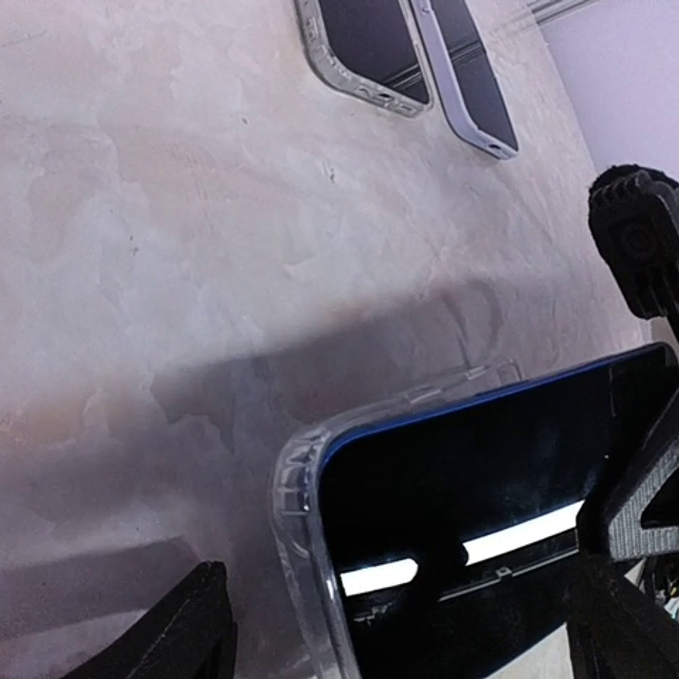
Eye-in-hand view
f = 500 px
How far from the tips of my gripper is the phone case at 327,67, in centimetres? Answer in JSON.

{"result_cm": 16.8}

